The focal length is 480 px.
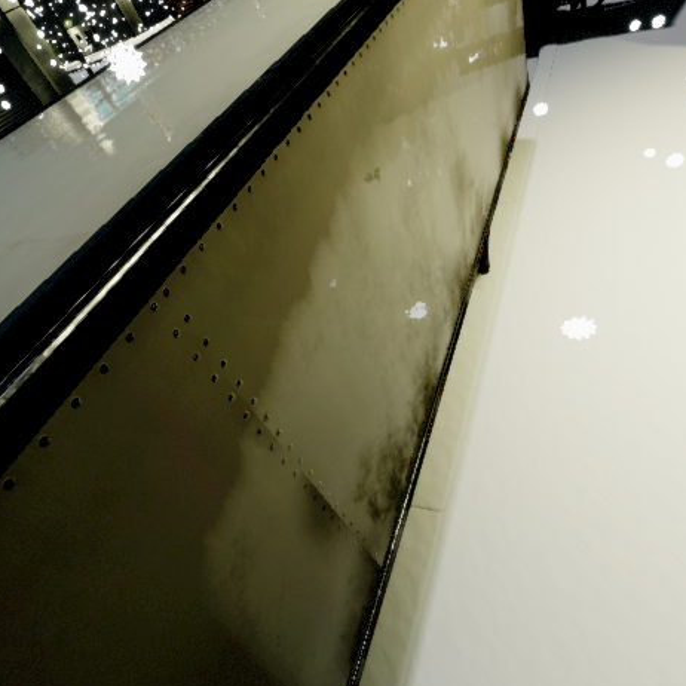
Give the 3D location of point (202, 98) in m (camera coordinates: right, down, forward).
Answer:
(-0.63, -1.09, 2.16)

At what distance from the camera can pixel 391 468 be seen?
322 cm

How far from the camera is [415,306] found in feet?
11.5

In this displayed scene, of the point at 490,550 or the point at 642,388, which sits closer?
the point at 490,550

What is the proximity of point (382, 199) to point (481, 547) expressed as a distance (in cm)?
298

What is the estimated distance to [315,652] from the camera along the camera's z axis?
2425 mm

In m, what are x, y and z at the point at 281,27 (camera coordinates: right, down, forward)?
(-0.34, -1.76, 2.69)

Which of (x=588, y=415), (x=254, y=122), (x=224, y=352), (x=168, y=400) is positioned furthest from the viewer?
(x=588, y=415)

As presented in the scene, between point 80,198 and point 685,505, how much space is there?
14.8ft

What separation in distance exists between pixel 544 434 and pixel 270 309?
3488 millimetres

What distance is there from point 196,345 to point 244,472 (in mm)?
576

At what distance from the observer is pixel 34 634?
1.21 m

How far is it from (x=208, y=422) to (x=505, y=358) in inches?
167

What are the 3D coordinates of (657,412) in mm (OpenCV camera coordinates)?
(2864, 636, 4277)

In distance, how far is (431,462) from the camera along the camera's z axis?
467 cm

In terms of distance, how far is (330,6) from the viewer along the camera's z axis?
2.61 metres

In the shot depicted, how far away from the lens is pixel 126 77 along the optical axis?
2592mm

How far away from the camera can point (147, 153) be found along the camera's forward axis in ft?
6.07

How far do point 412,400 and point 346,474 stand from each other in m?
1.04

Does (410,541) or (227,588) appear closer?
(227,588)

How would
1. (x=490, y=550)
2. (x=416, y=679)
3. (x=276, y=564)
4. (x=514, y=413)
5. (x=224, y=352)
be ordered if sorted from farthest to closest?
(x=514, y=413) → (x=490, y=550) → (x=416, y=679) → (x=276, y=564) → (x=224, y=352)

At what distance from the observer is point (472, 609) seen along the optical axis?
3.72 metres

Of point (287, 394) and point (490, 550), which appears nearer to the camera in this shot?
point (287, 394)
